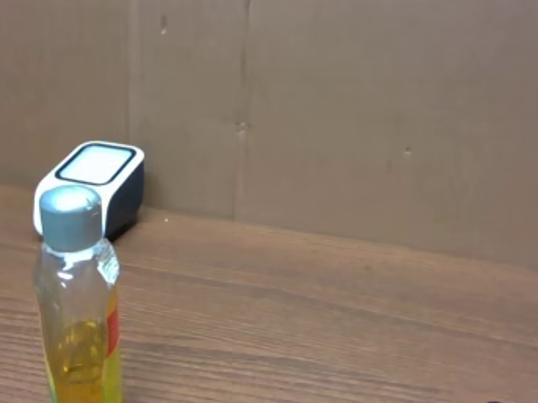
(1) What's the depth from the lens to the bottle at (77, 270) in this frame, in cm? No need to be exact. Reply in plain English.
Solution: The camera is separated from the bottle at (77, 270) by 26 centimetres.
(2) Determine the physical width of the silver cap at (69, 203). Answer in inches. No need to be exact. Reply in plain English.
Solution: The breadth of the silver cap at (69, 203) is about 1 inch.
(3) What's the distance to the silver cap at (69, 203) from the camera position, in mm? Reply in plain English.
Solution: From where the picture was taken, the silver cap at (69, 203) is about 254 millimetres away.
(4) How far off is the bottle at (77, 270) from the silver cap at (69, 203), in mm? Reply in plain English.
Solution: The real-world distance between the silver cap at (69, 203) and the bottle at (77, 270) is approximately 36 millimetres.
